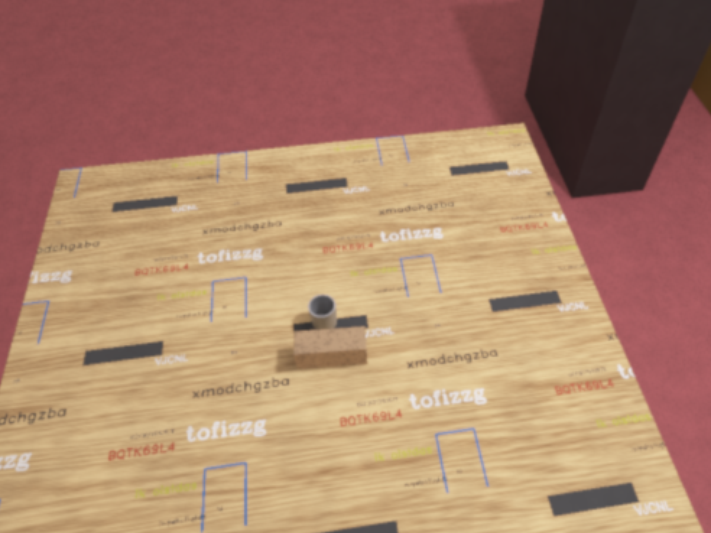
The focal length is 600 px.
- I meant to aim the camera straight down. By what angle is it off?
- 38 deg
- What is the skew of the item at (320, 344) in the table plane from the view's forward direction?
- 88 deg
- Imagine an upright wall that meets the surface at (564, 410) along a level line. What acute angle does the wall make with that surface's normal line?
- 0 deg
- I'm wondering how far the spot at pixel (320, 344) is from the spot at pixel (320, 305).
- 3 in
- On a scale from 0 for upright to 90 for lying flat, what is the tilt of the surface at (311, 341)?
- 90 deg
